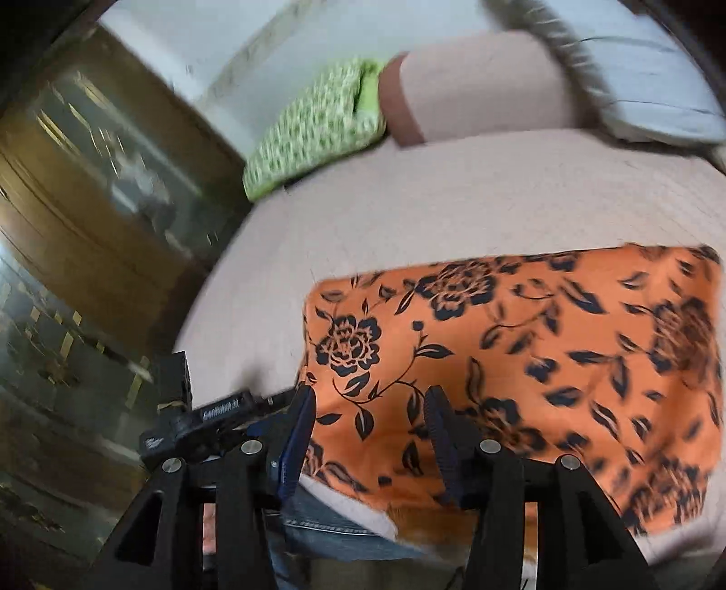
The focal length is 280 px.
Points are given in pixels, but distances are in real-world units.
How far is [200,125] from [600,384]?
1473mm

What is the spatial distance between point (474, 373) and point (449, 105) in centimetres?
58.4

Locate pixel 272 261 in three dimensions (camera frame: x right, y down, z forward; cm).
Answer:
(-19.1, -12.0, 55.2)

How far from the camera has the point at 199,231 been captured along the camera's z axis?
1039 millimetres

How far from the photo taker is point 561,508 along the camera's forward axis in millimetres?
45

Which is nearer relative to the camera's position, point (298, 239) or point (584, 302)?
point (584, 302)

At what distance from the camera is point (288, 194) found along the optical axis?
0.73m

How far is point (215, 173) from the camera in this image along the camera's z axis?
1.02 m

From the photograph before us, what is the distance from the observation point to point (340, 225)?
1.580 feet

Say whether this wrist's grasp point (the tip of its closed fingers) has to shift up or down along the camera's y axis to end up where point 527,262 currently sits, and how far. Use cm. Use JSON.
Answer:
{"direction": "up", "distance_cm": 8.1}

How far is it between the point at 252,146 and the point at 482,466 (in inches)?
57.29

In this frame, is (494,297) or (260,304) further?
(260,304)

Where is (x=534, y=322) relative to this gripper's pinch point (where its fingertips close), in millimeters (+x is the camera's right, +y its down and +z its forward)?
(111, -35, 32)

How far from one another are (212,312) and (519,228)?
620 millimetres

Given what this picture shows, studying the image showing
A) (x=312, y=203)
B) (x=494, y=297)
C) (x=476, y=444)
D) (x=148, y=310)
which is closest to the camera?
(x=476, y=444)

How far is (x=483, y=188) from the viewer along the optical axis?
34.7cm

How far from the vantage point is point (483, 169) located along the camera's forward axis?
37.8 cm

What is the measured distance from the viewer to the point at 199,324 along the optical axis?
0.59 metres

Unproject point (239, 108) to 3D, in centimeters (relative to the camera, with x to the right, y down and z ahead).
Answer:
(-55.5, -93.8, 89.5)

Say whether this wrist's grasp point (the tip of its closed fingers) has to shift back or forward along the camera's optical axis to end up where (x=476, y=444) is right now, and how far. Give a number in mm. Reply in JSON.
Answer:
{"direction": "back", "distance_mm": 54}

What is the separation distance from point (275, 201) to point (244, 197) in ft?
1.78

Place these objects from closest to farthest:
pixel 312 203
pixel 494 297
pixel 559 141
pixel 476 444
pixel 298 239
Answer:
pixel 476 444 < pixel 494 297 < pixel 559 141 < pixel 298 239 < pixel 312 203

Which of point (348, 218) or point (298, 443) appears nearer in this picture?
point (298, 443)

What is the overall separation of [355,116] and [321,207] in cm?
25.6

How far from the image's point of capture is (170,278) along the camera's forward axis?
38.43 inches

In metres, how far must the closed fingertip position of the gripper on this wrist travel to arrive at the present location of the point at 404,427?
0.06

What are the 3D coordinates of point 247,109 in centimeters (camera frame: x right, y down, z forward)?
(-51.5, -92.2, 89.4)
